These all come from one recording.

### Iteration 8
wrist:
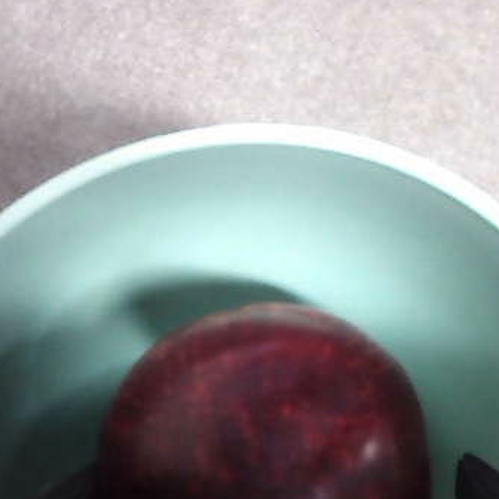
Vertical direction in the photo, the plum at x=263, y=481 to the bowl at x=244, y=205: up.

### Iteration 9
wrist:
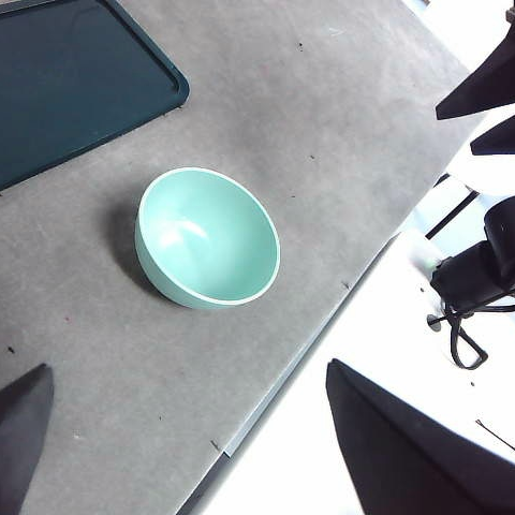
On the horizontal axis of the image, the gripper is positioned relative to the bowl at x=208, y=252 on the left.
